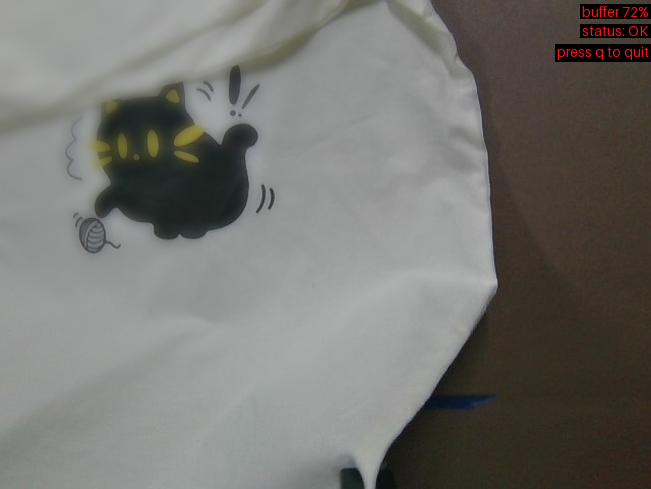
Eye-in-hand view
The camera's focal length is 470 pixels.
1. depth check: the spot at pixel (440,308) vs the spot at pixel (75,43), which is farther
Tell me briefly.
The spot at pixel (75,43), by depth.
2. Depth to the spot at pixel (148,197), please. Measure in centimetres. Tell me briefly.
Its depth is about 36.9 cm.
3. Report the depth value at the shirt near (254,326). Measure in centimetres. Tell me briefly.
I'd say 33.5 cm.
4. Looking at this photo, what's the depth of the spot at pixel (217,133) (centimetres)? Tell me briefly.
Depth: 34.7 cm.
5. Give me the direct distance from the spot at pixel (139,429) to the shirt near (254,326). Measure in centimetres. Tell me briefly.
It's about 11.6 cm.
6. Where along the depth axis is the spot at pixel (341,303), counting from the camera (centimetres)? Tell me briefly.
Roughly 31.3 cm.
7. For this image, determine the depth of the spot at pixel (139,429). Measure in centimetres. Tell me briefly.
Roughly 34.6 cm.
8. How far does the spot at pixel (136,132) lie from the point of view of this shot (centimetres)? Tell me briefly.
That's 36.9 cm.
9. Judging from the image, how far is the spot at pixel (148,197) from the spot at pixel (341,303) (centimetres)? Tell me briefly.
Around 17.7 cm, point to point.
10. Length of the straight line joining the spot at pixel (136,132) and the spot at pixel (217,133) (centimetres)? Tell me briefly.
About 7.2 cm.
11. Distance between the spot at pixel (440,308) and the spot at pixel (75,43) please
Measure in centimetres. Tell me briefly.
Around 34.9 cm, point to point.
